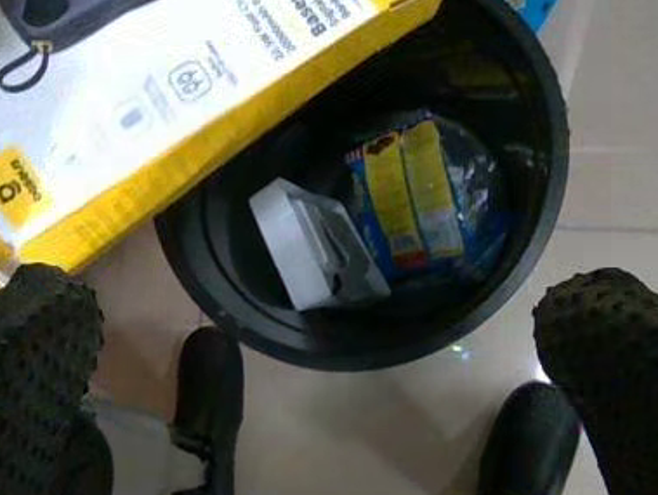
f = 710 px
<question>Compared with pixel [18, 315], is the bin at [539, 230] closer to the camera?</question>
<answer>no</answer>
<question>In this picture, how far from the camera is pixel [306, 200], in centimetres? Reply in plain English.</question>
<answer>The estimated depth of pixel [306, 200] from the camera is 55.6 cm.</answer>
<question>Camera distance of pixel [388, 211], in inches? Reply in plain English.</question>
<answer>Along the camera's viewing axis, pixel [388, 211] is 23.4 in out.</answer>
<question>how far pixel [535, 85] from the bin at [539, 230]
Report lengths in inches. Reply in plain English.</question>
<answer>The distance of pixel [535, 85] from the bin at [539, 230] is about 3.3 in.</answer>
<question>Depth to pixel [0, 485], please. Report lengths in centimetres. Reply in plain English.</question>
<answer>From the lens, pixel [0, 485] is about 7.2 cm away.</answer>
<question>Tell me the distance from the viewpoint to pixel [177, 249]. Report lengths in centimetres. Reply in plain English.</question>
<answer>Seen from the camera, pixel [177, 249] lies at a depth of 45.1 cm.</answer>
